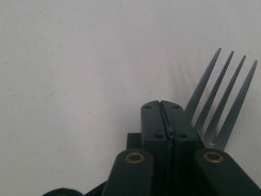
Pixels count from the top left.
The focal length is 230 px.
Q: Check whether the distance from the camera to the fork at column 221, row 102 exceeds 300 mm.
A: no
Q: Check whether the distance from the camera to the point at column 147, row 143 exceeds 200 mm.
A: no
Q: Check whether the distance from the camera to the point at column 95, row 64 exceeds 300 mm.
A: no
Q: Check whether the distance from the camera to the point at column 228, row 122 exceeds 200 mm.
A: no
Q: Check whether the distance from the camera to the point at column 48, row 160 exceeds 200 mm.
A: no
